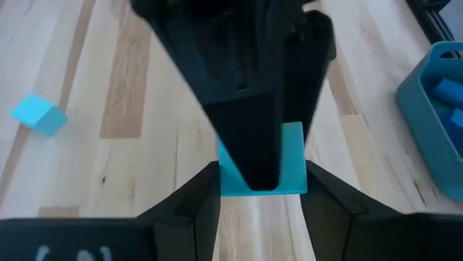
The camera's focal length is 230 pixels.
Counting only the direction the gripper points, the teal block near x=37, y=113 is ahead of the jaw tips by 14.2 centimeters.
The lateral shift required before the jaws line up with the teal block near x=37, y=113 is 22.3 centimeters to the left.
